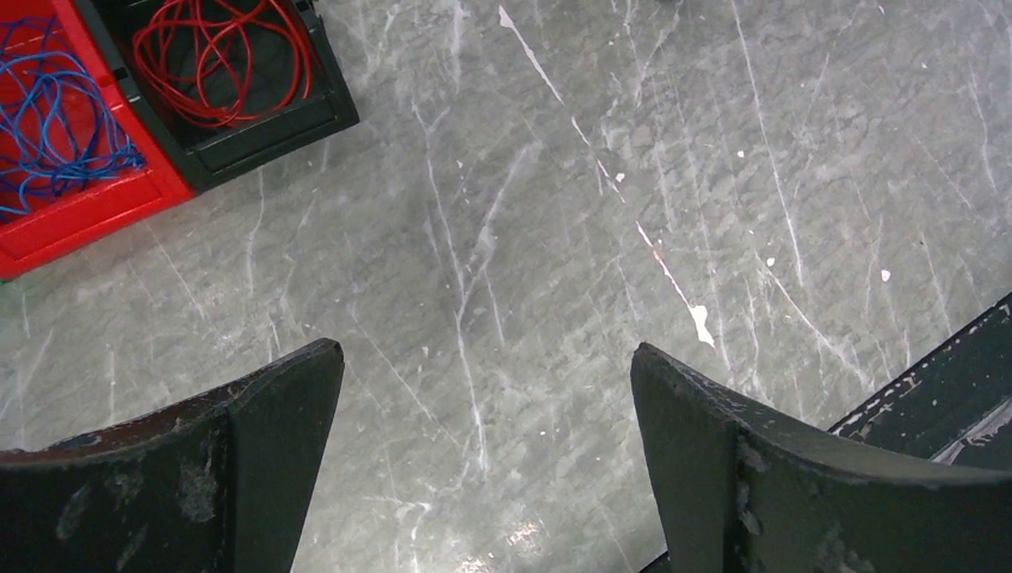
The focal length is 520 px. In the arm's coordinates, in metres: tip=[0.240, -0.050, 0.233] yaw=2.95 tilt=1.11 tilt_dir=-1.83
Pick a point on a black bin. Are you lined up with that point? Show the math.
Black bin: at (213, 154)
Going straight down, the gripper lands at: (454, 383)
Gap right in the image ≈ -0.163 m
Gap up in the image ≈ 0.142 m
Image right, in the arm's axes = (cos(yaw), sin(yaw)) = (cos(2.95), sin(2.95)) = (-0.982, 0.190)
Image up, in the arm's axes = (-sin(yaw), cos(yaw)) = (-0.190, -0.982)
Move = gap right × image right + gap up × image up = -0.163 × (-0.982, 0.190) + 0.142 × (-0.190, -0.982) = (0.133, -0.170) m
New position = tip + move = (0.240, -0.050) + (0.133, -0.170) = (0.373, -0.220) m
Distance to move = √(0.133² + (-0.170)²) = 0.216 m
Lined up (within 0.02 m)? 0.216 ≥ 0.02, so no
